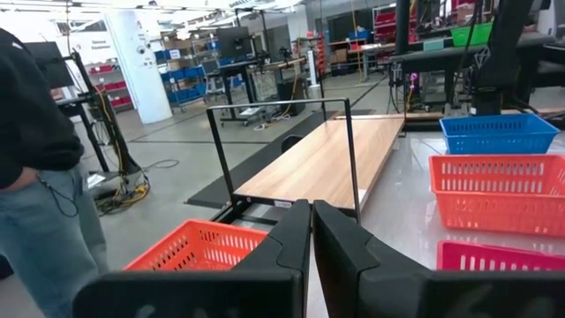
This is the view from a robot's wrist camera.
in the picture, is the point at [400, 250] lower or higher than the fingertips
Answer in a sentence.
In the picture, the point at [400, 250] appears lower than the fingertips.
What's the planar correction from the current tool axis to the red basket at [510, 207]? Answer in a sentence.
Move the gripper 25.8 centimeters to the right and 11.0 centimeters down.
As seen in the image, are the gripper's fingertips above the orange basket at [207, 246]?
Yes.
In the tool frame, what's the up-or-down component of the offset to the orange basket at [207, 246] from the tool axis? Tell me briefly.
Approximately 16.7 centimeters down.
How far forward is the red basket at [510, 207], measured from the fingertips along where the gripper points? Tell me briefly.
20.3 centimeters in the pointing direction.
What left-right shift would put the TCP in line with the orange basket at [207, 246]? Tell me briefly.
My estimate is 11.0 centimeters to the left.
